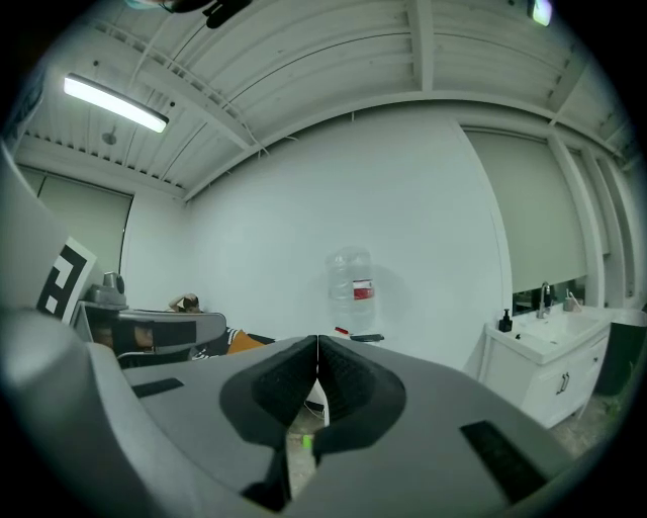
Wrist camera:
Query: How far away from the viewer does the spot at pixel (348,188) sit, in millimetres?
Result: 1145mm.
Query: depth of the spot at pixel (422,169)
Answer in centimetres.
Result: Somewhere near 92.2cm.
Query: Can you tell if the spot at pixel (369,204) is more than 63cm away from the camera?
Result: Yes
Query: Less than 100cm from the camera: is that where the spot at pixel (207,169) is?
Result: No
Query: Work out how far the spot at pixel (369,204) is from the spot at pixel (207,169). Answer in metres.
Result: Best guess: 2.471m.
